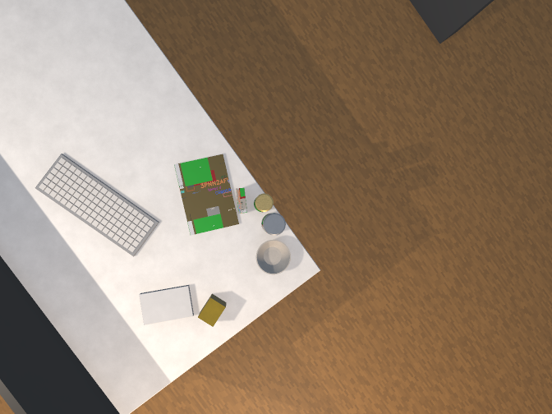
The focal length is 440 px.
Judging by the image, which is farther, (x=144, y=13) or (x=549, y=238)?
(x=549, y=238)

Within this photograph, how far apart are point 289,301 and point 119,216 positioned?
948 millimetres

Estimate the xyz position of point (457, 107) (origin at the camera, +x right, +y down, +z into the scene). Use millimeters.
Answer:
(865, -477, 2105)

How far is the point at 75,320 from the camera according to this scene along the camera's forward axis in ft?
4.444

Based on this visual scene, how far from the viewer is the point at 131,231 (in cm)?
135.7

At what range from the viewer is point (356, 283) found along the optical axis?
204.8 centimetres

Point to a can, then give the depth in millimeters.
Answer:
[273, 223], 1287 millimeters

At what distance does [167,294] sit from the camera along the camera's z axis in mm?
1354

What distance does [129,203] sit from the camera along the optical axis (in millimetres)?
1361

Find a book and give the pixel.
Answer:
[206, 194]

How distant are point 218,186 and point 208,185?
0.031 meters

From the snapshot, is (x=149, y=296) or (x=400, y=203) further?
(x=400, y=203)

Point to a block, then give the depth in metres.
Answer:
(212,310), 1.318 metres

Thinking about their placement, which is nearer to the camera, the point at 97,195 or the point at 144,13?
the point at 97,195

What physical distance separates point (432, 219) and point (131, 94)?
1442 millimetres

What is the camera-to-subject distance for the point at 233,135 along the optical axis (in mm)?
2017

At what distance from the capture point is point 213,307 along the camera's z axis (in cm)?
131.9

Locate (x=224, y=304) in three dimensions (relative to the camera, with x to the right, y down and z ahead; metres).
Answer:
(-0.157, 0.297, 1.351)

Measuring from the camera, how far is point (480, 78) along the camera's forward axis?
83.36 inches

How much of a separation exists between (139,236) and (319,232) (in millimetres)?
922
